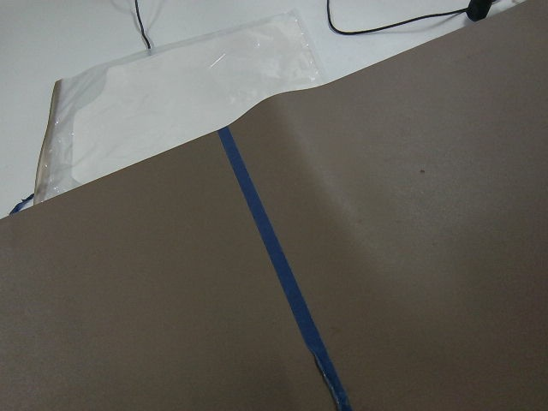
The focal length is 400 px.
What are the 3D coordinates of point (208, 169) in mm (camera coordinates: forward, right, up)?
(324, -54, 31)

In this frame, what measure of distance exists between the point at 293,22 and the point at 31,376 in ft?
1.69

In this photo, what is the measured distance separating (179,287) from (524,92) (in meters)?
0.30

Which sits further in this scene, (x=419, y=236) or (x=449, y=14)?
(x=449, y=14)

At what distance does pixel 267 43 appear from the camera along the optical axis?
0.55 m

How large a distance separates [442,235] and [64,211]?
0.29 metres

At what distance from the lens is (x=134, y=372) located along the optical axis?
0.833 ft

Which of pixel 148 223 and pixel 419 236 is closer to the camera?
pixel 419 236

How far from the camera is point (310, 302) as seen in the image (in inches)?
10.05

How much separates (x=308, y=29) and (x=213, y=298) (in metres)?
0.43

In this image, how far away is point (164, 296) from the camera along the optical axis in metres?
0.28

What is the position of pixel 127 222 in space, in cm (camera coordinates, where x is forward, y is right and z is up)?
(31.3, -11.6, -1.1)

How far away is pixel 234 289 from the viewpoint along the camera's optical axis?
269mm

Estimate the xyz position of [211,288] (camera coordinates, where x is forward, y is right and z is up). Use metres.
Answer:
(0.272, -0.043, -0.055)

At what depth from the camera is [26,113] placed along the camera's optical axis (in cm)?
56.5

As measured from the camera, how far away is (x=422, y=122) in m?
0.31

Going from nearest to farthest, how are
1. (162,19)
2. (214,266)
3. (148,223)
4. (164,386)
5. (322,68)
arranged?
(164,386) → (214,266) → (148,223) → (322,68) → (162,19)

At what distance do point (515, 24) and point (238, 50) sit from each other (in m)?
0.34

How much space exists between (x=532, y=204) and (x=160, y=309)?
0.26 meters

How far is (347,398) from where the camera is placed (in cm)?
22.4

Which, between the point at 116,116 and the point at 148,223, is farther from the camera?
the point at 116,116

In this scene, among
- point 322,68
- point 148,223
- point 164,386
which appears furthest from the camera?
point 322,68

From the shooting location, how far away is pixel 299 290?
0.26 metres
